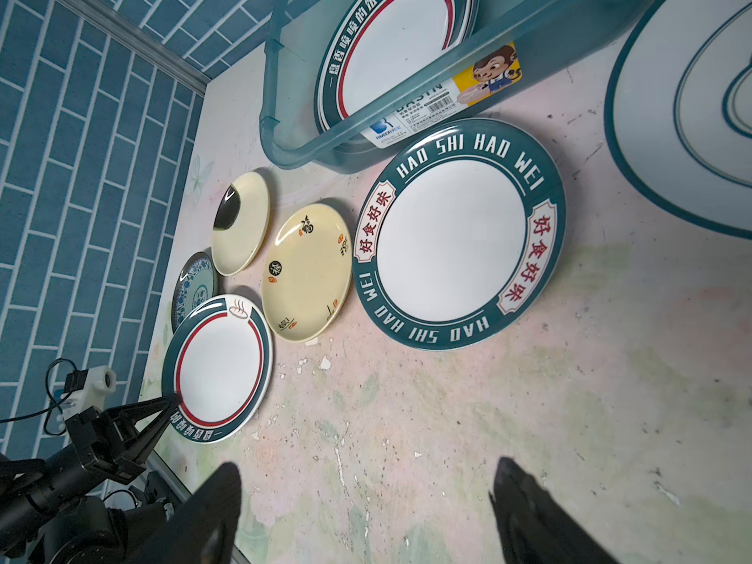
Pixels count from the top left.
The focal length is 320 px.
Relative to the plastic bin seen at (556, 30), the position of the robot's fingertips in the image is lower.
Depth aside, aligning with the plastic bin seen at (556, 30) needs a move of 4.9 inches to the right and 5.3 inches up.
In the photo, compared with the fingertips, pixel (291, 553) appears lower.
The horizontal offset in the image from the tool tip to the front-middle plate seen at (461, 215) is 3.5 inches to the right.
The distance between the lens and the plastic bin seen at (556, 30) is 8.0 inches.
